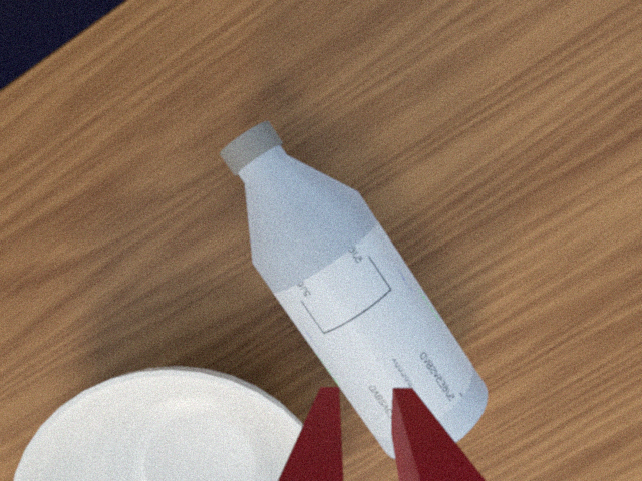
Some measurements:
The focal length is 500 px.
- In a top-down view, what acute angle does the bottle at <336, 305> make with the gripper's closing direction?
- 56°
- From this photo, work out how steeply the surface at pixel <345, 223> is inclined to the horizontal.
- 36°
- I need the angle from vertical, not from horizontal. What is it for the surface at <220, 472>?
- 90°
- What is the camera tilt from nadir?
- 9°
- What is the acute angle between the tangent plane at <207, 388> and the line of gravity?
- 51°
